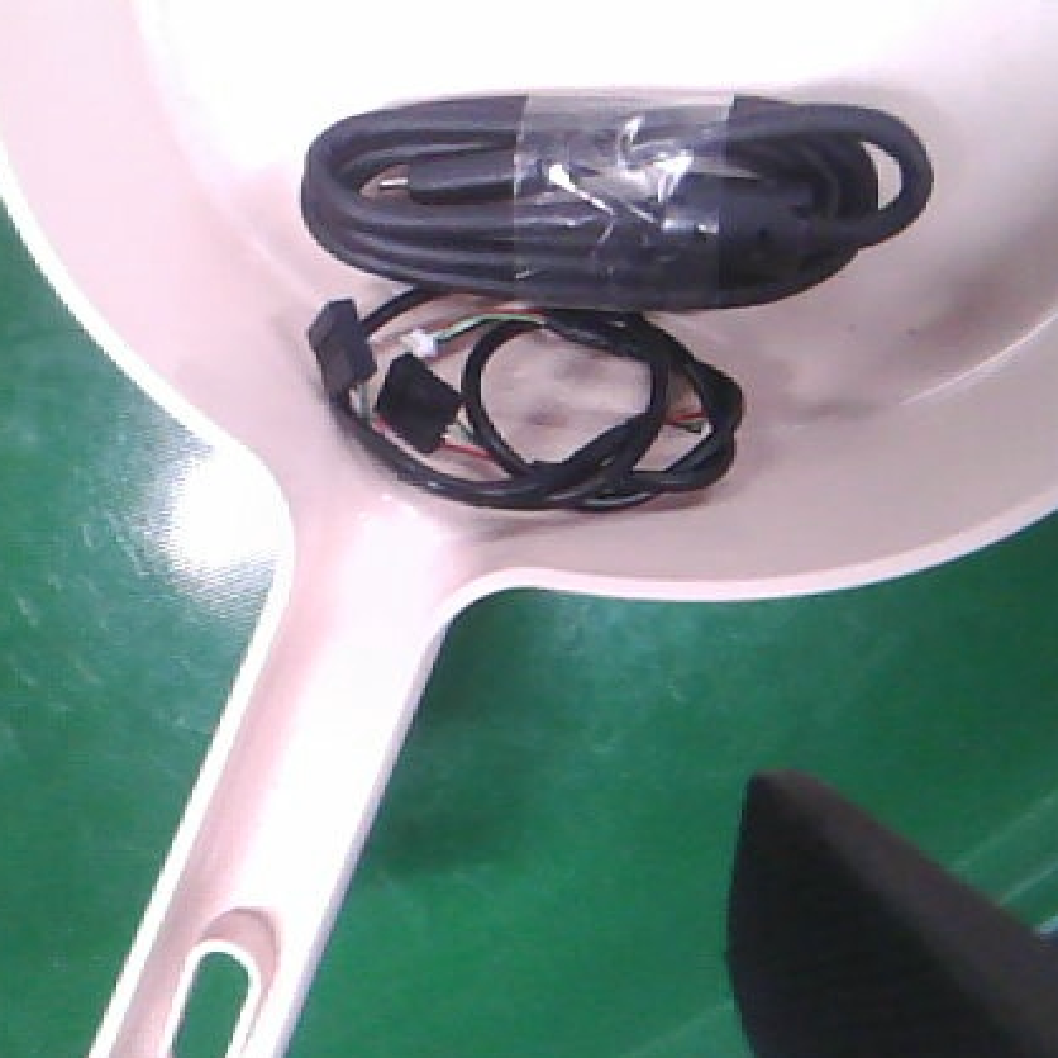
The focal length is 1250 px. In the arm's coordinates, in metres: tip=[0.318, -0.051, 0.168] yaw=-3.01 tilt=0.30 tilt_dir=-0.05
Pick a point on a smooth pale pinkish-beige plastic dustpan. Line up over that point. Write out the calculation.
Smooth pale pinkish-beige plastic dustpan: pixel (1003, 353)
Where the gripper would land: (499, 587)
Gap right in the picture ≈ 0.076 m
Gap up in the picture ≈ 0.033 m
Picture right, in the arm's axes = (cos(yaw), sin(yaw)) = (cos(-3.01), sin(-3.01)) = (-0.991, -0.131)
Picture up, in the arm's axes = (-sin(yaw), cos(yaw)) = (0.131, -0.991)
Move = gap right × picture right + gap up × picture up = 0.076 × (-0.991, -0.131) + 0.033 × (0.131, -0.991) = (-0.071, -0.043) m
Goal = tip + move = (0.318, -0.051) + (-0.071, -0.043) = (0.247, -0.094) m
Distance to move = √((-0.071)² + (-0.043)²) = 0.083 m
Lined up to begin with (within 0.02 m)? 0.083 ≥ 0.02, so no
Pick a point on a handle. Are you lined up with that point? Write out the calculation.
Handle: pixel (317, 720)
Where the gripper would land: (499, 587)
Gap right in the picture ≈ -0.027 m
Gap up in the picture ≈ -0.025 m
Picture right, in the arm's axes = (cos(yaw), sin(yaw)) = (cos(-3.01), sin(-3.01)) = (-0.991, -0.131)
Picture up, in the arm's axes = (-sin(yaw), cos(yaw)) = (0.131, -0.991)
Move = gap right × picture right + gap up × picture up = -0.027 × (-0.991, -0.131) + (-0.025) × (0.131, -0.991) = (0.023, 0.028) m
Goal = tip + move = (0.318, -0.051) + (0.023, 0.028) = (0.341, -0.023) m
Distance to move = √(0.023² + 0.028²) = 0.036 m
Lined up (within 0.02 m)? 0.036 ≥ 0.02, so no
